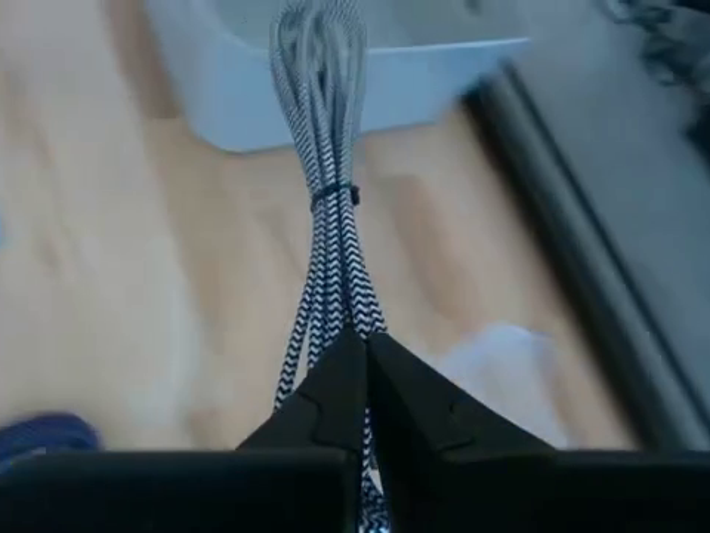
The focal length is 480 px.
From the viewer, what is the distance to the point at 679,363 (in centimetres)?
179.2

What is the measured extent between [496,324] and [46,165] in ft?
0.833

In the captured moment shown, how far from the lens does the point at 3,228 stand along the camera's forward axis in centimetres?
19.5

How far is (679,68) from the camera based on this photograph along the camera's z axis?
265.4 centimetres

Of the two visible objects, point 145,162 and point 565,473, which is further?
point 145,162

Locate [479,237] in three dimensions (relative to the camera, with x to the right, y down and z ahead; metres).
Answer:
(0.078, -0.018, 0.314)

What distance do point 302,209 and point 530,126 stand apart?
183mm

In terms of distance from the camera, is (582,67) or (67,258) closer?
(67,258)

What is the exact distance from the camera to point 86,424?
7.01 inches

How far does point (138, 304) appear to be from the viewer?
20.8 centimetres

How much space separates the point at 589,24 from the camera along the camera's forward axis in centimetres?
251.2

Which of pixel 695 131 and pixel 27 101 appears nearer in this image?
pixel 27 101

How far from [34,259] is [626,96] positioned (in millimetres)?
2714

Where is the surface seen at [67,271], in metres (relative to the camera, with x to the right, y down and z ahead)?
(-0.126, 0.002, 0.200)

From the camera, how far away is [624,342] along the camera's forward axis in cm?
31.0

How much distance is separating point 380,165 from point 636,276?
1890mm

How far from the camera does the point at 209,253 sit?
23.2cm

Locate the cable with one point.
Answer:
(321, 222)
